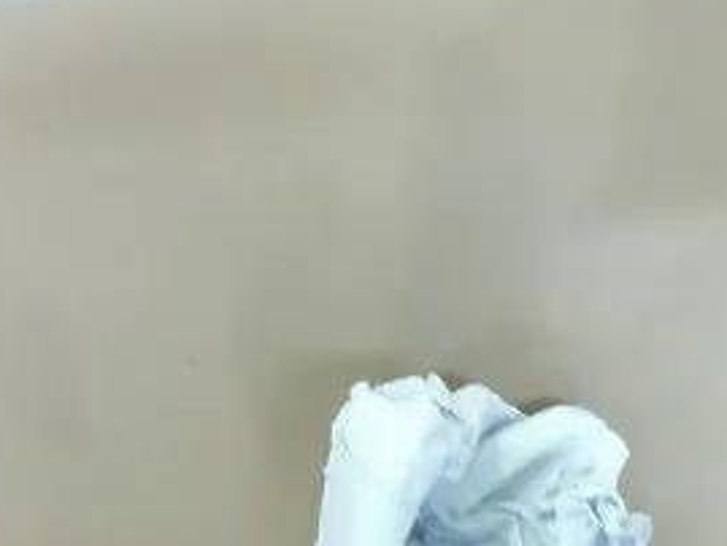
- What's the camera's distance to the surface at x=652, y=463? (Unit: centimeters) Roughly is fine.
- 19 centimeters.
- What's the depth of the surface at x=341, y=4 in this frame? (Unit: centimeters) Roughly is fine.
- Somewhere near 19 centimeters.
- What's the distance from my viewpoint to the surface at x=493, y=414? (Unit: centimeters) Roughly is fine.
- 18 centimeters, roughly.
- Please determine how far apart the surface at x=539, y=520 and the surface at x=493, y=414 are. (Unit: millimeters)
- Around 25 millimeters.
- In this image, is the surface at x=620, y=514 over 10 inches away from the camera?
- no
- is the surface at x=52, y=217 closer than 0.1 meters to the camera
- no
